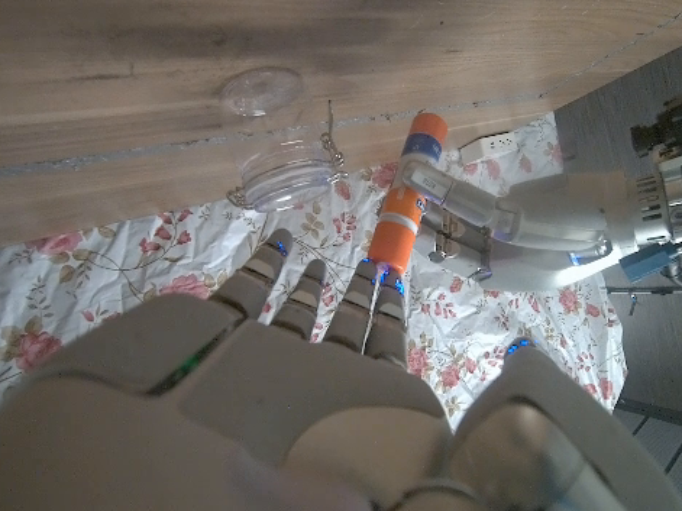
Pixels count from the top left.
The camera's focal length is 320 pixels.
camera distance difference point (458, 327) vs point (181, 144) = 39 centimeters.
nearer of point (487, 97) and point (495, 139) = Point (487, 97).
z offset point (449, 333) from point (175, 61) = 50 centimeters.
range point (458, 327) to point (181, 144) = 64 centimeters.
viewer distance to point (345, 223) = 67 centimeters.
